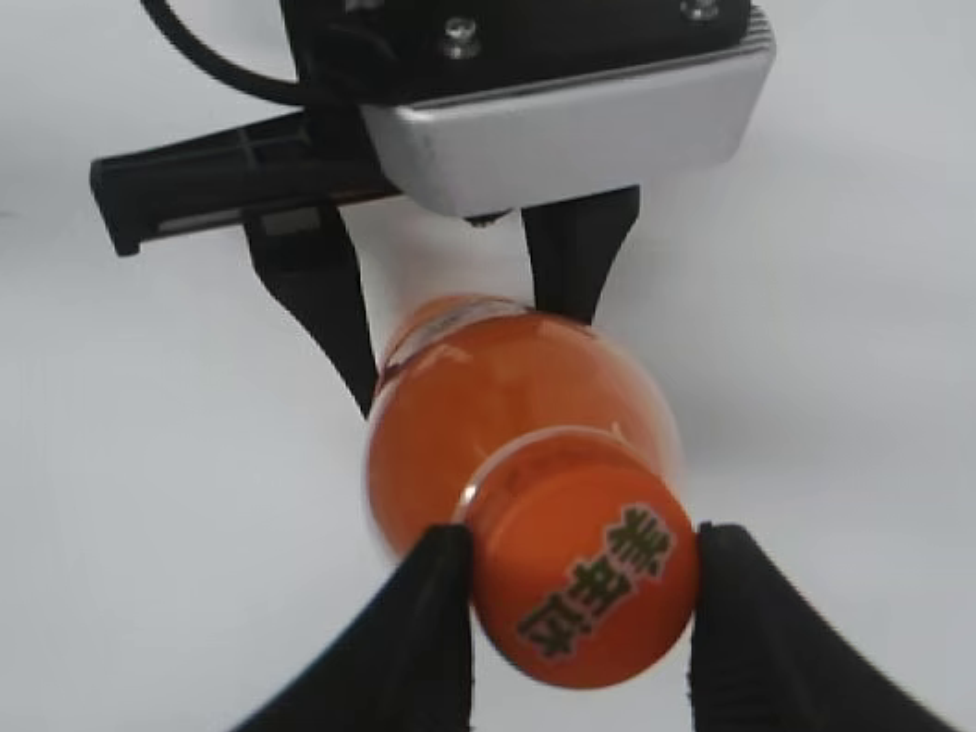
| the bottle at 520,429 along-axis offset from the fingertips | 1.2 inches |
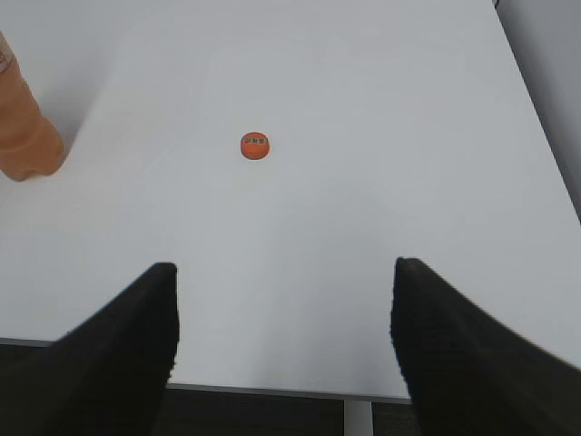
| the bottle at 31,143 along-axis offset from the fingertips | 11.4 inches |
